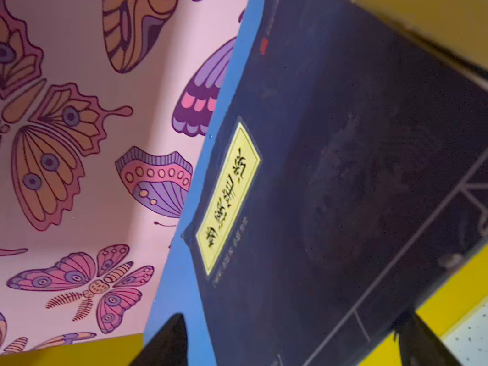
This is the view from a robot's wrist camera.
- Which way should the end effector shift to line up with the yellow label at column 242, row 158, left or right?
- left
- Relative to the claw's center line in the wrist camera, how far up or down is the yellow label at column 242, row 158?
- 0.6 centimeters up
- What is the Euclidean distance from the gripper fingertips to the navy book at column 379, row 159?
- 5.7 centimeters
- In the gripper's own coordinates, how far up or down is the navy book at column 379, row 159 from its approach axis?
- 4.3 centimeters up
